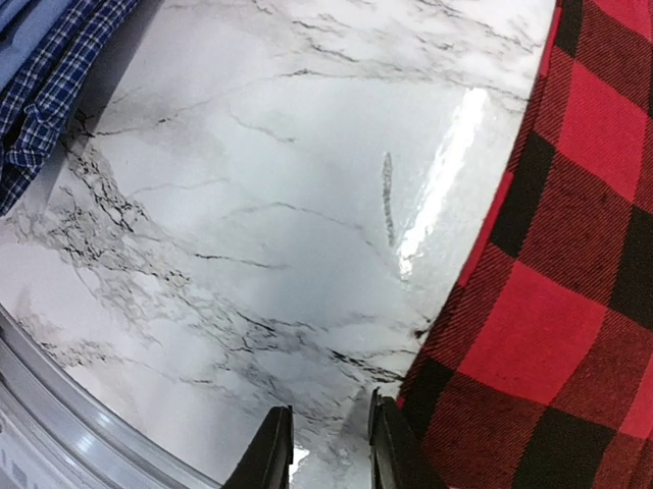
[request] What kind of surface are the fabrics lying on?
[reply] They are lying on a shiny white surface with grey marble-like veins.
[request] Checking: how far is the surface at <258, 39> from my camera right now?
[reply] 11.1cm
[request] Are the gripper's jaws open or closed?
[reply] The gripper's jaws are open, with a gap between them.
[request] How much distance separates the camera from the checked cloth at <51, 92>?
[reply] 9.2cm
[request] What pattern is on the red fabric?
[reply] Large red and black checks
